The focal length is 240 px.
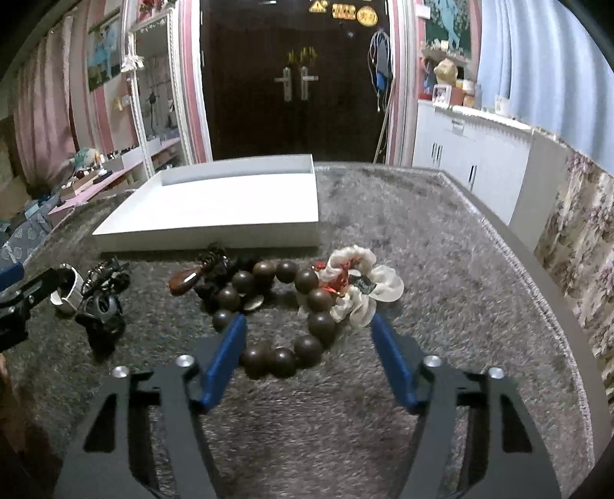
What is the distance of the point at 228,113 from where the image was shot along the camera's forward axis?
153.7 cm

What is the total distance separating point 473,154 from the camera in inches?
31.91

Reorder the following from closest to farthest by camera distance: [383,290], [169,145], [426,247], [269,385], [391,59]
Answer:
[269,385], [383,290], [426,247], [391,59], [169,145]

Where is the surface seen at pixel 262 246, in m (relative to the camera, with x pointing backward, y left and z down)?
(-0.255, 0.049, -0.006)

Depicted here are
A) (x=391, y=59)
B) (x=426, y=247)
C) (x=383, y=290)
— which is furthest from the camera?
(x=391, y=59)

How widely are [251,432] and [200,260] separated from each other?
17.5 cm

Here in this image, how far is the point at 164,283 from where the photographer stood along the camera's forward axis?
8.47 inches

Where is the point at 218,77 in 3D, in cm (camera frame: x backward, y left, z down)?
(-134.2, 68.1, -133.0)

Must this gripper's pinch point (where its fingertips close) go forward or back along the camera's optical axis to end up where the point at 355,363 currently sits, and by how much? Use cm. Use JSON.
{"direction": "forward", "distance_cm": 2.2}

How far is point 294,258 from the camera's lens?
0.795ft

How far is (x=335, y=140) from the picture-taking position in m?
1.70

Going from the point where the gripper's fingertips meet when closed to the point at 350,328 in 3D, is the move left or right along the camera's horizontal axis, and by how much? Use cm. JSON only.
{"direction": "right", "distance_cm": 3.2}

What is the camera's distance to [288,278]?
19.2 cm

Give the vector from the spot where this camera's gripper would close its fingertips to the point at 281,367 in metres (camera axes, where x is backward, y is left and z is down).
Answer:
(-0.014, 0.018, 0.039)

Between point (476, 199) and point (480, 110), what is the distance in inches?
43.26

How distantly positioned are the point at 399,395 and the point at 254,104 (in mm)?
1905

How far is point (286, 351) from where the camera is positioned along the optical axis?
0.15 meters

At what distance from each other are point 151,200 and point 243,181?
192 millimetres

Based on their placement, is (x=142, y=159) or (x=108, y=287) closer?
(x=108, y=287)

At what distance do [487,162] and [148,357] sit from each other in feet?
3.81

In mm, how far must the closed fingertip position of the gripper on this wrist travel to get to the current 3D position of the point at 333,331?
42

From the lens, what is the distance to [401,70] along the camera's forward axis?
3.910ft

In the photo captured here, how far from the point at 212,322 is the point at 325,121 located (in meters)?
1.78

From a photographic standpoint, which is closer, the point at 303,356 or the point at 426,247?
the point at 303,356

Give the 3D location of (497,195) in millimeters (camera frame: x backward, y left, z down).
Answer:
(-701, -761, -226)

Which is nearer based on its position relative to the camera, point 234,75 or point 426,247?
point 426,247

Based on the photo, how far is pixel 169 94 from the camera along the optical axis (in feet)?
4.17
